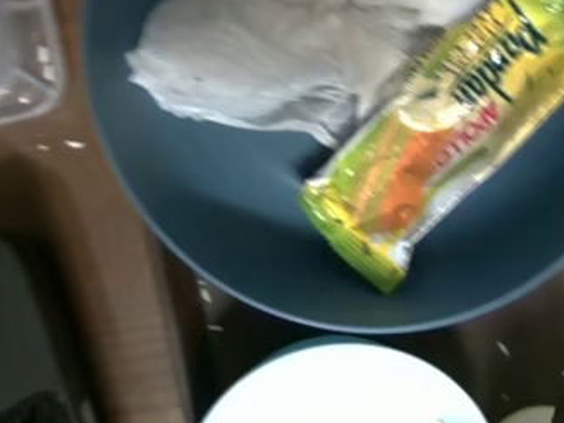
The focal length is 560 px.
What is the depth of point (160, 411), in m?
0.248
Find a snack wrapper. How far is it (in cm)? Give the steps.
Location: (484, 86)
Edges: (403, 69), (503, 161)
Apparent size = √((503 - 403)² + (161 - 69)²) = 136 px
Actual size ≈ 5.2 cm
Distance = focal length × actual size / apparent size = 560 × 5.2 / 136 = 21.4 cm
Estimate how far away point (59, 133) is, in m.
0.232
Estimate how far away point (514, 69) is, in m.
0.213
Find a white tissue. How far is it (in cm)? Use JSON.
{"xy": [274, 47], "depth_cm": 21.0}
